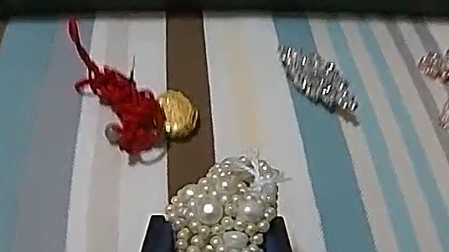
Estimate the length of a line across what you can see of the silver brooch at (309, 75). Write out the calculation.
Actual span: about 3.6 cm
Edges: (280, 60), (356, 100)
Apparent span = sqrt((356 - 280)^2 + (100 - 60)^2) = 86 px
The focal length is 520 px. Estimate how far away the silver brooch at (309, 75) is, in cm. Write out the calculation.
Depth = focal length * actual span / apparent span = 520 * 3.6 / 86 = 21.8 cm
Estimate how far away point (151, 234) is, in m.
0.109
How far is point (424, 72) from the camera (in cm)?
22.5
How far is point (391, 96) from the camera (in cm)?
21.1
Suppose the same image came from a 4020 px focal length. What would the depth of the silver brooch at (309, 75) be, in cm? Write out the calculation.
Depth = focal length * actual span / apparent span = 4020 * 3.6 / 86 = 168.3 cm
